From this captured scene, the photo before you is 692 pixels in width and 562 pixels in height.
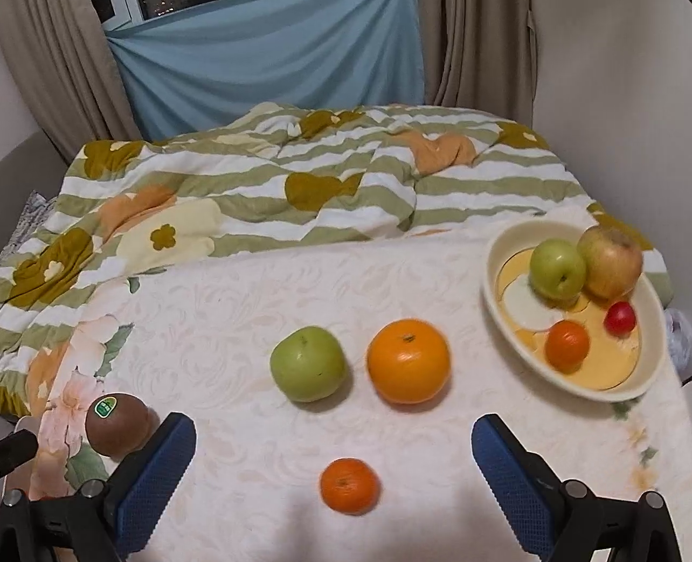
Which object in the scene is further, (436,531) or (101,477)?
(101,477)

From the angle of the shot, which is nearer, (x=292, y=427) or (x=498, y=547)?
(x=498, y=547)

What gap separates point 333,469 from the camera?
170 millimetres

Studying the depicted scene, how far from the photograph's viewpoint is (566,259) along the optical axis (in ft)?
0.766

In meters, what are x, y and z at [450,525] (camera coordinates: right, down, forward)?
(0.069, 0.151, 0.159)

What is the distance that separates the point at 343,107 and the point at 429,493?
151.2 centimetres

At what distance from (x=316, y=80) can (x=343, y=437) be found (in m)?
1.460

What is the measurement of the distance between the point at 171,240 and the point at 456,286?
24.80 inches

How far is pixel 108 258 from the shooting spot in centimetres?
66.8

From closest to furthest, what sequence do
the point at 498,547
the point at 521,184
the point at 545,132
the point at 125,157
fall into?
the point at 498,547 → the point at 521,184 → the point at 125,157 → the point at 545,132

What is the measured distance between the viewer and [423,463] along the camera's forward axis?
19.1 centimetres

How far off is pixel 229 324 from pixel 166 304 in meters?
0.090

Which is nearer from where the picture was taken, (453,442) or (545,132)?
(453,442)

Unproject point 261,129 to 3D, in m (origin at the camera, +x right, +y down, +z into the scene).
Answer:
(-0.278, -0.522, 1.016)

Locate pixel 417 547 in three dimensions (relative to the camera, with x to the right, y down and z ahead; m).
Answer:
(0.048, 0.162, 0.152)

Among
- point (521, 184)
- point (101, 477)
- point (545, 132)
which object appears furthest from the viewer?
point (545, 132)

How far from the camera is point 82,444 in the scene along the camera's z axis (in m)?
0.208

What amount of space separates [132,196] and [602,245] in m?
0.981

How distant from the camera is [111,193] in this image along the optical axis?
79.2cm

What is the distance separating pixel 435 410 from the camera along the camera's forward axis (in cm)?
21.6

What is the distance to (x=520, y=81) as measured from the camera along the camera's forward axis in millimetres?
1011

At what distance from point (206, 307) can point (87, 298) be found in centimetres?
59.6

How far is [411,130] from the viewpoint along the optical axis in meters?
0.887
